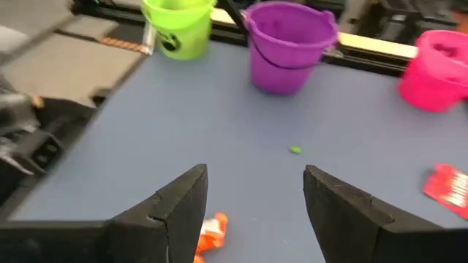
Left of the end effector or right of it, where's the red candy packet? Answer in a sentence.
Relative to the gripper, the red candy packet is on the right.

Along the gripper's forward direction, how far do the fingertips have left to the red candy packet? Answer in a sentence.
The fingertips would draw even with the red candy packet after a forward move of 21.6 centimetres.

